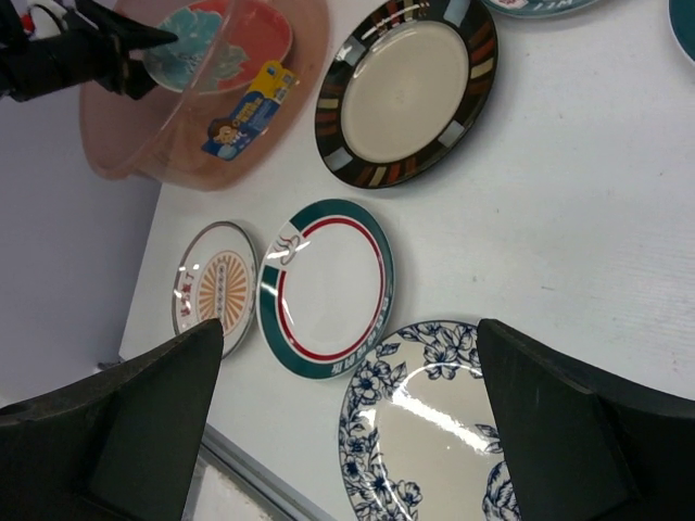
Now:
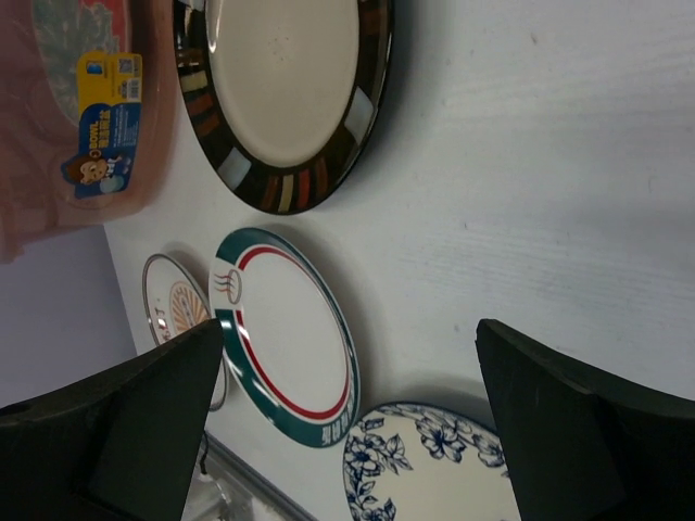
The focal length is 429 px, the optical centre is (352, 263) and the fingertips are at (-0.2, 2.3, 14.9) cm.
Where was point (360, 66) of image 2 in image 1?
[459, 109]
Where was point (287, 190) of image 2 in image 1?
[378, 175]
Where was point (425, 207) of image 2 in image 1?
[473, 199]
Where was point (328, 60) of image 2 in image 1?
[435, 106]
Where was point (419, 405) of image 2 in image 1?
[437, 322]
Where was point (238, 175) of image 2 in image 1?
[340, 163]
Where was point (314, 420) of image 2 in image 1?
[327, 361]
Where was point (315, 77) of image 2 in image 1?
[422, 115]
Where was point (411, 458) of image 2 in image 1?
[409, 383]
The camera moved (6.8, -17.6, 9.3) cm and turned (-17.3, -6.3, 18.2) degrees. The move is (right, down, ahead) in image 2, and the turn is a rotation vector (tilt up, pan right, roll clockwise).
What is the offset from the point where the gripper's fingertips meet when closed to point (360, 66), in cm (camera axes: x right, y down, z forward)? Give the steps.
Match in image 1: (459, 109)
Lens distortion: small
With the camera's turn undone = (459, 109) rotated by (17.3, 6.3, -18.2) degrees = (446, -110)
Disparity in y = -110 - 66 = -176 px
Pixels from centre = -110 - 263 = -373 px
Depth = (focal length × move down - pixels from centre × move ahead) / disparity = (429 × (-17.6) - (-373) × 9.3) / (-176) = (-7550.4 - (-3468.9)) / (-176) = -4081.5 / (-176) = 23.2 cm
Right of the camera = (x - centre x) × depth / focal length = (360 - 352) × 23.2 / 429 = 0.4 cm
Down from the camera = (y - centre y) × depth / focal length = (66 - 263) × 23.2 / 429 = -10.7 cm
From the fingertips = (right, down, depth) - fingertips = (0.4, -10.7, 23.2) - (-0.2, 2.3, 14.9) = (0.6, -13.0, 8.3) cm
Would closing now pinch that exact spot? no
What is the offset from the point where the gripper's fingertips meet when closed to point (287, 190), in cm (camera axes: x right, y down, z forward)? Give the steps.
Match in image 1: (378, 175)
Lens distortion: small
With the camera's turn undone = (378, 175) rotated by (17.3, 6.3, -18.2) degrees = (376, 14)
Disparity in y = 14 - 190 = -176 px
Pixels from centre = 14 - 263 = -249 px
Depth = (focal length × move down - pixels from centre × move ahead) / disparity = (429 × (-17.6) - (-249) × 9.3) / (-176) = (-7550.4 - (-2315.7)) / (-176) = -5234.7 / (-176) = 29.7 cm
Right of the camera = (x - centre x) × depth / focal length = (287 - 352) × 29.7 / 429 = -4.5 cm
Down from the camera = (y - centre y) × depth / focal length = (190 - 263) × 29.7 / 429 = -5.1 cm
From the fingertips = (right, down, depth) - fingertips = (-4.5, -5.1, 29.7) - (-0.2, 2.3, 14.9) = (-4.3, -7.4, 14.8) cm
Would closing now pinch that exact spot? no
